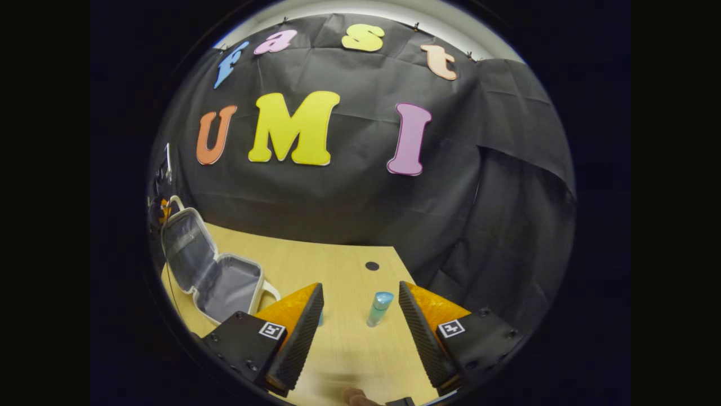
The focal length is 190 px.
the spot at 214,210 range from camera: 679 millimeters.
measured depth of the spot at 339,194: 707 millimeters.
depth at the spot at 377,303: 361 millimeters.
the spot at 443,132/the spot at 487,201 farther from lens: The spot at 487,201.
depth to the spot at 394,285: 636 millimeters.
